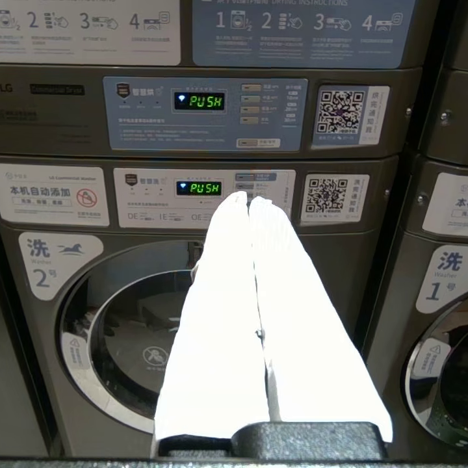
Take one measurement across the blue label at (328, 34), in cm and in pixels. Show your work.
Real size ≈ 28.2 cm
Endpoints: (193, 34), (407, 34)
Size in the image = 407 - 193 = 214 px
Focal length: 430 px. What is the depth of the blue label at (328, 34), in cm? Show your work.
Distance from the camera = focal length * real size / size in the image = 430 * 28.2 / 214 = 56.7 cm
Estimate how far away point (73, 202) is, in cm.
68.5
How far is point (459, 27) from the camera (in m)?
0.571
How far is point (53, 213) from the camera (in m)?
0.698
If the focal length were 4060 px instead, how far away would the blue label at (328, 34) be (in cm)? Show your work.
Distance from the camera = focal length * real size / size in the image = 4060 * 28.2 / 214 = 535.0 cm
